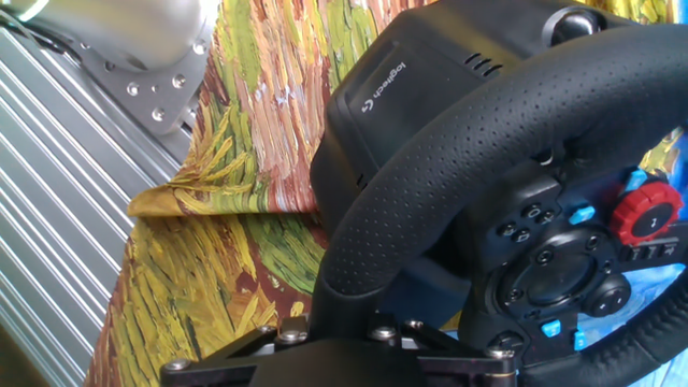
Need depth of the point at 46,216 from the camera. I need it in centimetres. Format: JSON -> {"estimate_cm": 65.4}
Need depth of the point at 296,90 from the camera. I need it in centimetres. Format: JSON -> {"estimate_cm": 49.8}
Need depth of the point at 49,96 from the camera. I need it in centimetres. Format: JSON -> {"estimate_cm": 63.2}
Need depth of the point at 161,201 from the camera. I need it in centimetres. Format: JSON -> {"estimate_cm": 52.0}
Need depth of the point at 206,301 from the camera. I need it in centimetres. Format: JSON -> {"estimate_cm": 55.3}
